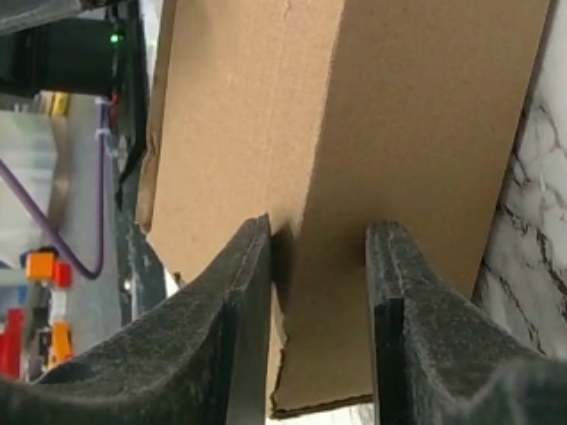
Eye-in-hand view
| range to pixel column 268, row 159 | 15 centimetres |
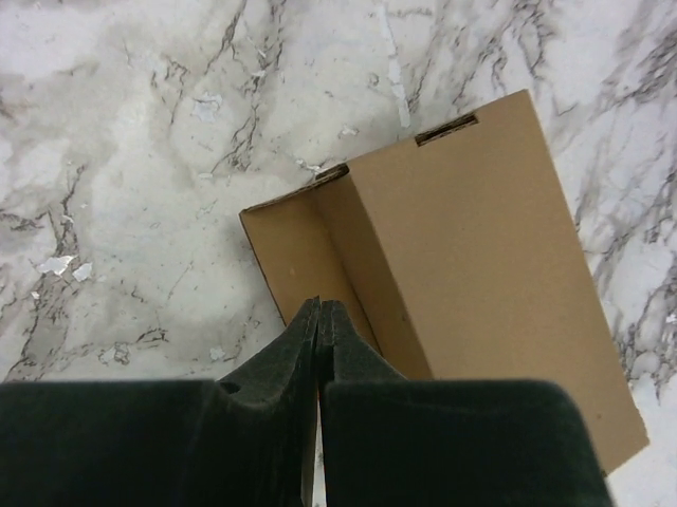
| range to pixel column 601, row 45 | 25 centimetres |
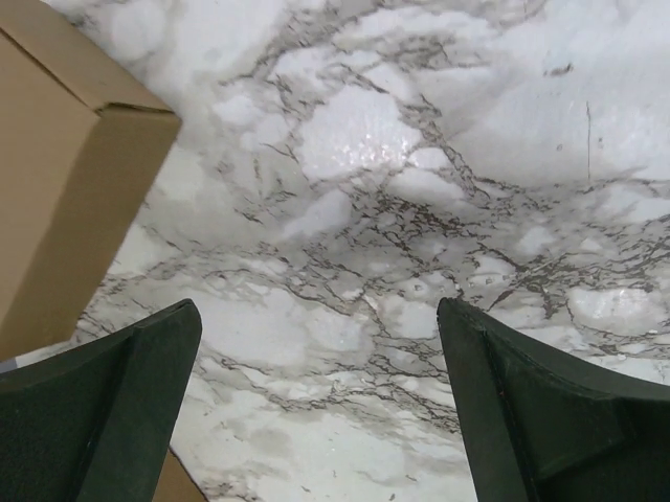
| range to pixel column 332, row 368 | 23 centimetres |
